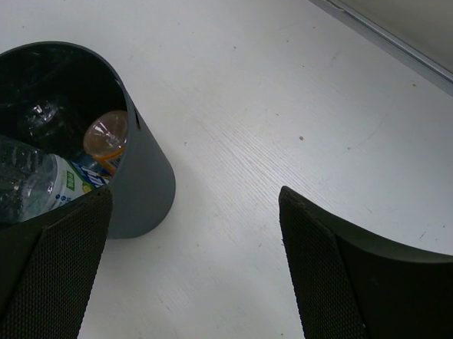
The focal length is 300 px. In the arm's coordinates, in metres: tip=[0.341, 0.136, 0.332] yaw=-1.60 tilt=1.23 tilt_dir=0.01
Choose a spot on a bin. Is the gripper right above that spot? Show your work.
Bin: at (31, 72)
Where the gripper would land: (228, 241)
Error right in the image ≈ -0.198 m
Error up in the image ≈ 0.160 m
Image right, in the arm's axes = (cos(yaw), sin(yaw)) = (cos(-1.60), sin(-1.60)) = (-0.029, -1.000)
Image up, in the arm's axes = (-sin(yaw), cos(yaw)) = (1.000, -0.029)
Move = error right × image right + error up × image up = -0.198 × (-0.029, -1.000) + 0.160 × (1.000, -0.029) = (0.166, 0.193) m
New position = tip + move = (0.341, 0.136) + (0.166, 0.193) = (0.507, 0.329) m
Distance to move = √(0.166² + 0.193²) = 0.255 m
Lined up (within 0.02 m)? 0.255 ≥ 0.02, so no
